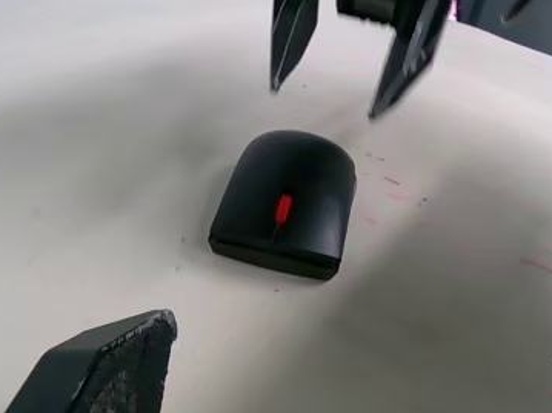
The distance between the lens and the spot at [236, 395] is 0.196 metres.
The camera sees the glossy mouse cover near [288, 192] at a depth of 0.279 metres.
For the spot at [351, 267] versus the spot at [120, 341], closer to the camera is the spot at [120, 341].
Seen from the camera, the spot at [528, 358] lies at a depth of 0.236 metres.
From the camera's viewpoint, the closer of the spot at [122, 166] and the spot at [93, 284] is the spot at [93, 284].
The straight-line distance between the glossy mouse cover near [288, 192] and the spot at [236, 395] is 0.110 metres.
